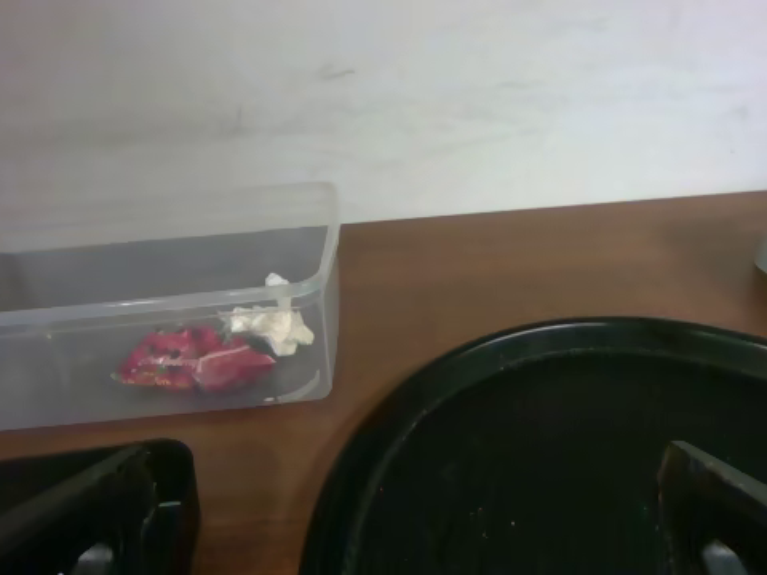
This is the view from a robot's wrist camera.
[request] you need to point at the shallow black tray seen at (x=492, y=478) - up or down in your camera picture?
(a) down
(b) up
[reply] (a)
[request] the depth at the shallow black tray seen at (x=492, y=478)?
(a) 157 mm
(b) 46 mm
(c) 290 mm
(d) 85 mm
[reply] (c)
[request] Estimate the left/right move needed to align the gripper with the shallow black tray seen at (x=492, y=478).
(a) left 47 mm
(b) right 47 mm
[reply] (b)
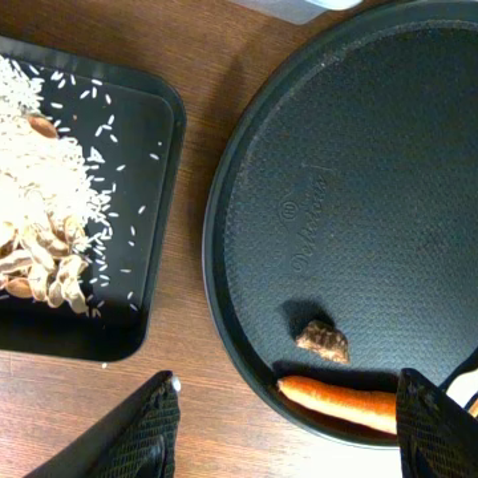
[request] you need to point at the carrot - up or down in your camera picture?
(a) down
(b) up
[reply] (a)
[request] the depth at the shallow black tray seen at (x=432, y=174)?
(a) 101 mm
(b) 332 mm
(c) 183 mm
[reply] (b)
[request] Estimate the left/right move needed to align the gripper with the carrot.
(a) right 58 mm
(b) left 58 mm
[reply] (a)
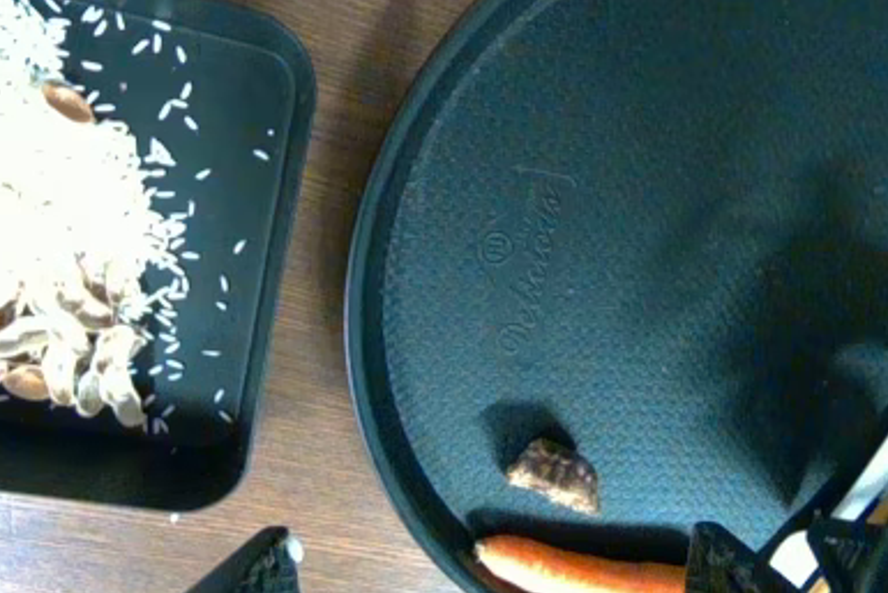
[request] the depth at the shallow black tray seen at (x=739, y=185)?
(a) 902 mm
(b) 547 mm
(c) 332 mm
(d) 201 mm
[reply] (c)
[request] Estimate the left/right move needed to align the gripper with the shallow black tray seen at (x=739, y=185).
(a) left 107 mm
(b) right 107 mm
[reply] (b)
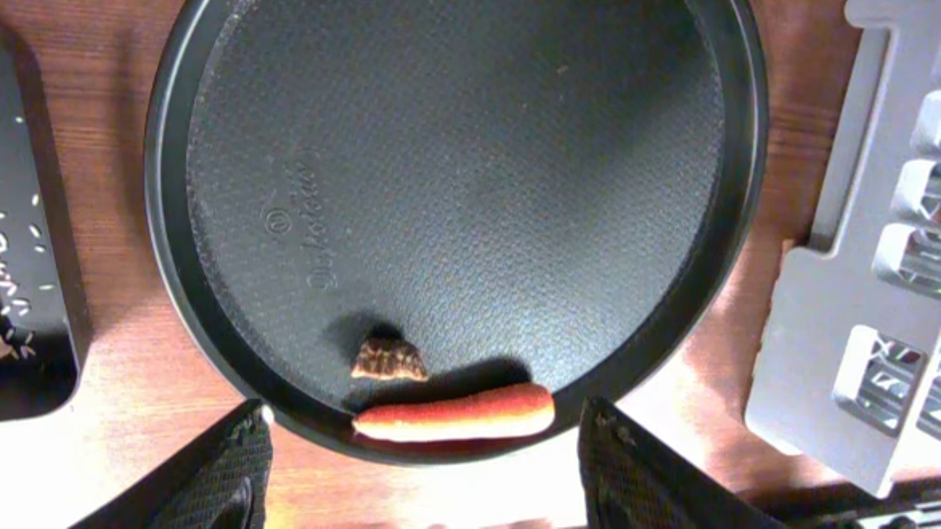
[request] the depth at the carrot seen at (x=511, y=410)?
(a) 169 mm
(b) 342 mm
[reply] (b)
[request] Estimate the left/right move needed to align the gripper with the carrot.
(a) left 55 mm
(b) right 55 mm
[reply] (b)
